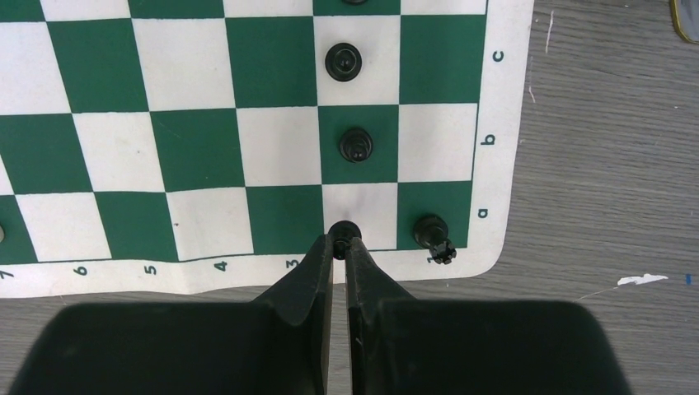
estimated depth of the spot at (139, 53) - 151 millimeters
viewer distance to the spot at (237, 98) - 159 millimeters
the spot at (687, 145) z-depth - 176 millimeters
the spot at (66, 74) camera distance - 153 millimeters
